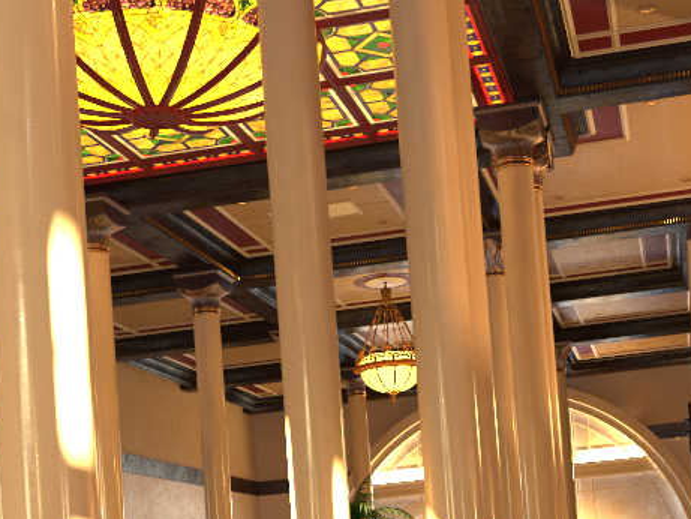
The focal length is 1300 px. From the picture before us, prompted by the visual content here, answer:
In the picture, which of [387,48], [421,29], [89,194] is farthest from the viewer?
[89,194]

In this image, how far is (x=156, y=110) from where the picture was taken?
1164 centimetres

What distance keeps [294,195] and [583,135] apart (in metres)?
7.24

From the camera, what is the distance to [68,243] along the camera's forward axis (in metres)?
4.69

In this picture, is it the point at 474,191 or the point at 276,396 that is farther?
the point at 276,396

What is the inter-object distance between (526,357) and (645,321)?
12.9 metres

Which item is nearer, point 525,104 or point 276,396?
point 525,104

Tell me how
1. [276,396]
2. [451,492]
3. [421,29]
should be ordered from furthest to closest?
[276,396] > [421,29] > [451,492]

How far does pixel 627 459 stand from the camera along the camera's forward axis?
2834cm

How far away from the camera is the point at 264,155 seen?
14.6 metres

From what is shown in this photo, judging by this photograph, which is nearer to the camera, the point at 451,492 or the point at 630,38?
the point at 451,492

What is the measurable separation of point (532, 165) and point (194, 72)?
12.9 feet

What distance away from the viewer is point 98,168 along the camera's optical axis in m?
14.7

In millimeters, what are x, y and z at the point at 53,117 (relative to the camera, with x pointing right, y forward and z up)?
(-1001, 4776, 463)

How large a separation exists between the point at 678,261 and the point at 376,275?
4.71m

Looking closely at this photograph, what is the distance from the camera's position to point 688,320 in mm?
24457

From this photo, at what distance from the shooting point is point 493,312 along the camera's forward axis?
55.4 ft

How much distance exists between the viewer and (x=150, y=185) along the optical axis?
49.6 ft

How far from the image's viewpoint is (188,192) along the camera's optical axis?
49.3 feet

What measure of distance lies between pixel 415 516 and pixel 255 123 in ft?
56.8

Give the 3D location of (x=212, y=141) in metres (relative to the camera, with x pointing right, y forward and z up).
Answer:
(-1.38, 14.22, 1.17)

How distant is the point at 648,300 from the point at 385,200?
8390mm

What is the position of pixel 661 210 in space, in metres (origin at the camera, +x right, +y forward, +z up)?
(4.17, 17.40, 0.65)
